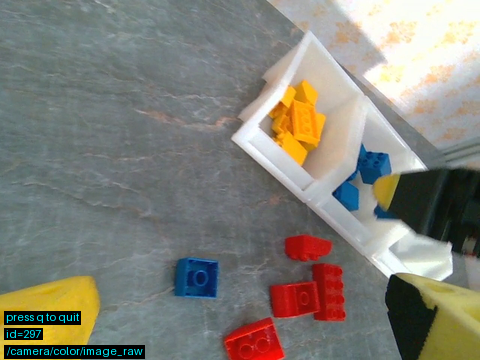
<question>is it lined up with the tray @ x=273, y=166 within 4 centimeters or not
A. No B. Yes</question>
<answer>A</answer>
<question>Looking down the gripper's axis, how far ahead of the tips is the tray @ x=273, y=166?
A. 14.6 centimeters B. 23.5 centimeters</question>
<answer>B</answer>
